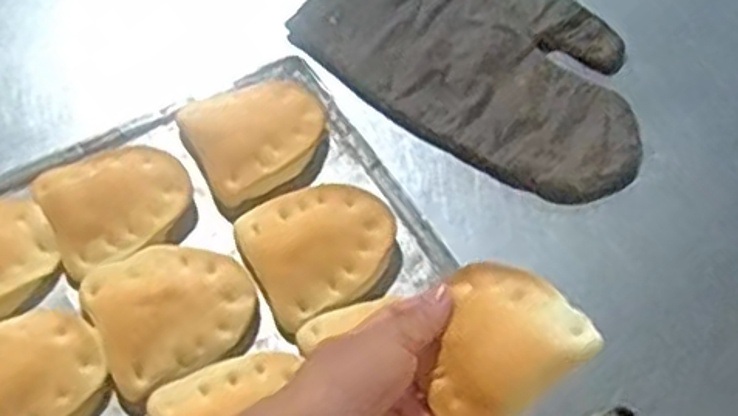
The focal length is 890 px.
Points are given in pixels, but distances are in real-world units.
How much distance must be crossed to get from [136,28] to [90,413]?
0.325m

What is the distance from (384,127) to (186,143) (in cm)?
15.1

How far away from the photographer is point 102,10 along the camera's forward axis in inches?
29.40

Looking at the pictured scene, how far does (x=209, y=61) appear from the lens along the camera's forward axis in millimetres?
720

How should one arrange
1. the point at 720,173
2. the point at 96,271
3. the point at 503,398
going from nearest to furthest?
the point at 503,398 → the point at 96,271 → the point at 720,173

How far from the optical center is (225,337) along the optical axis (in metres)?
0.588

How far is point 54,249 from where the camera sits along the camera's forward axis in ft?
2.042

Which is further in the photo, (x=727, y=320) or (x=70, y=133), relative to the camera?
(x=70, y=133)

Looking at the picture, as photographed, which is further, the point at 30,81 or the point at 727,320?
the point at 30,81

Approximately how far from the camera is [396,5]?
2.464 feet

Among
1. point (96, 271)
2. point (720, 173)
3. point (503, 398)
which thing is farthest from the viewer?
point (720, 173)

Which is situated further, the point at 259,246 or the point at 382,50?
the point at 382,50

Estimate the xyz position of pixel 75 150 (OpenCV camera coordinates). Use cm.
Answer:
(-22.1, -4.3, 67.6)

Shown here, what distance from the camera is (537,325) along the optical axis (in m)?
0.457

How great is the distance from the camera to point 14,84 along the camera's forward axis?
71.4 centimetres

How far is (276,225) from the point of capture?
24.78 inches

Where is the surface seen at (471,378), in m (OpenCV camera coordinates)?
(0.054, 0.089, 0.467)

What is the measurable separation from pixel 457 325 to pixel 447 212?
0.594ft

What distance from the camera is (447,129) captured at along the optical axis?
0.693m

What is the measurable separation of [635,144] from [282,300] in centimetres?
29.7

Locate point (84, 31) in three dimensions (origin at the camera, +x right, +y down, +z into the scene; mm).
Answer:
(-234, -145, 734)

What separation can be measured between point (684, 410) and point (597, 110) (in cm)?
24.2

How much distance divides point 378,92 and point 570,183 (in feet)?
0.549
